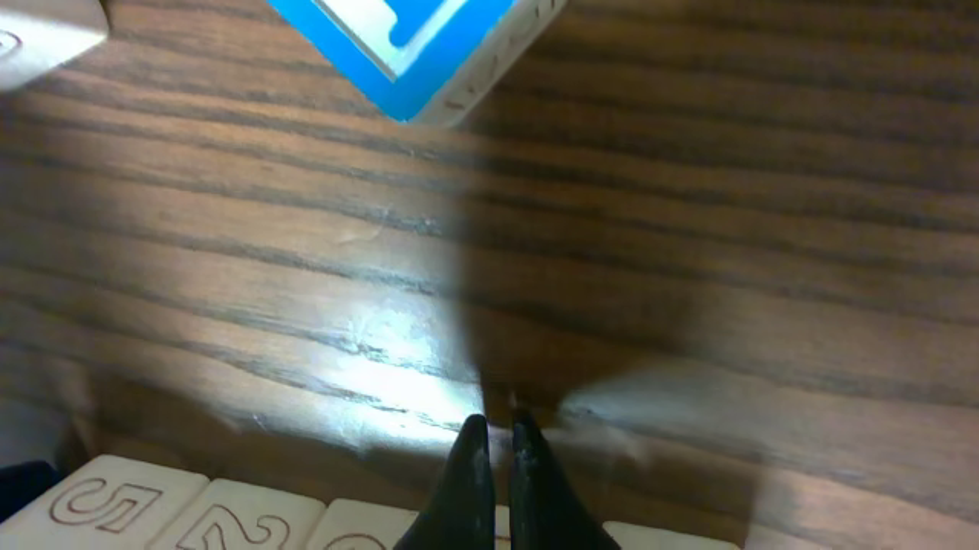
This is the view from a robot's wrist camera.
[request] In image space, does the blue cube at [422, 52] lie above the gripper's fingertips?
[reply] yes
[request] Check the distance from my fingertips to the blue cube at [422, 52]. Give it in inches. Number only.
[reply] 2.8
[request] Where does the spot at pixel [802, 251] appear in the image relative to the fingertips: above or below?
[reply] above
